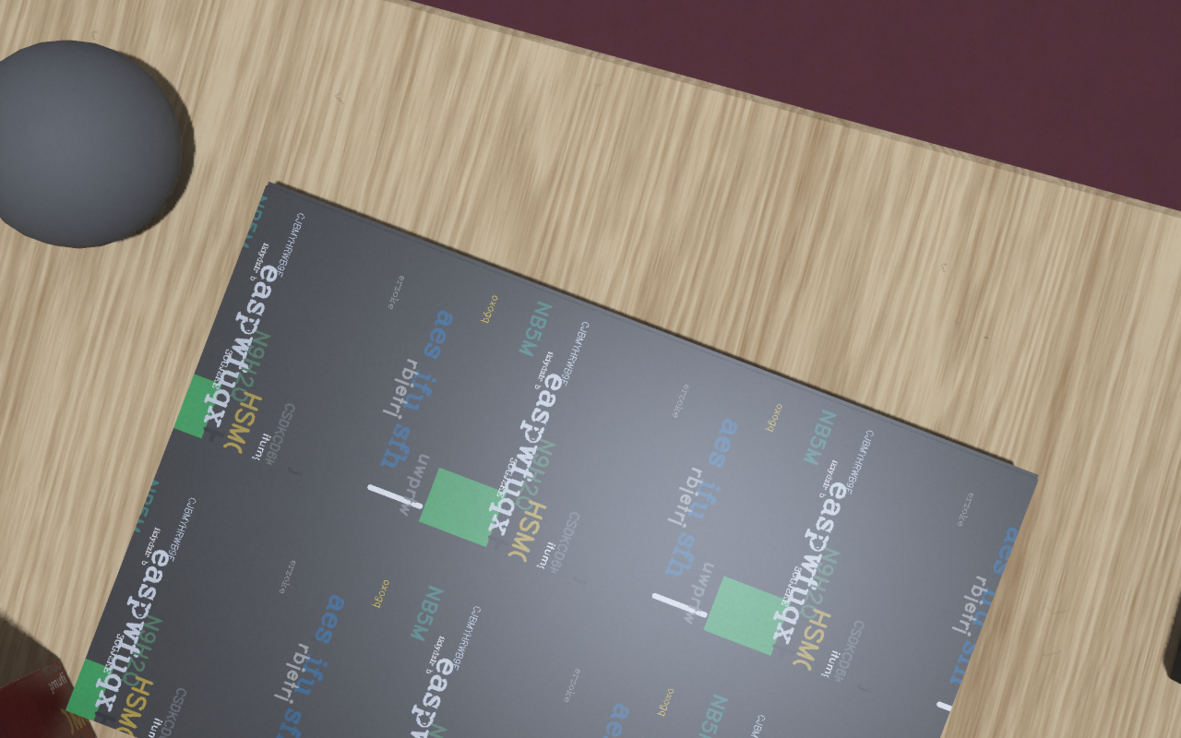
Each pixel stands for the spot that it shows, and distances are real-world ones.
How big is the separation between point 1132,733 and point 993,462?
0.241ft

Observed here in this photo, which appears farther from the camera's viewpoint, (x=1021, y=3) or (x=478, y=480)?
(x=1021, y=3)

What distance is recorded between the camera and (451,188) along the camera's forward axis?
30.7 centimetres

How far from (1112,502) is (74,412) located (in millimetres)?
234

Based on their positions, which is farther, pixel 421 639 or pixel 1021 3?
pixel 1021 3

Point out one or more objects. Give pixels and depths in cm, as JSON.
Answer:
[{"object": "book", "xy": [527, 523], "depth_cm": 29.1}]

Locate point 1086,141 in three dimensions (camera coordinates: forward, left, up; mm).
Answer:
(1223, -443, 203)

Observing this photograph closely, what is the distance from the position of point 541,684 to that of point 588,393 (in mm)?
63

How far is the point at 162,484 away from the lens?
29.1cm

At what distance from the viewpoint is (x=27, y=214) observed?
272 millimetres

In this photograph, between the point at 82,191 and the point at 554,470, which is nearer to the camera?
the point at 82,191

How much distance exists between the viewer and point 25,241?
1.007 ft

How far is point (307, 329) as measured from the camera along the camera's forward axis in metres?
0.29

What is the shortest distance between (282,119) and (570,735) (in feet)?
0.49

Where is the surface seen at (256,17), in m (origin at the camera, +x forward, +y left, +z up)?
(0.307, 0.075, 0.079)

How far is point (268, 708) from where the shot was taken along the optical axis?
0.29 m

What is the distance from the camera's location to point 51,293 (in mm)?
307

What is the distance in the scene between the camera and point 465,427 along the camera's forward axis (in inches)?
11.45
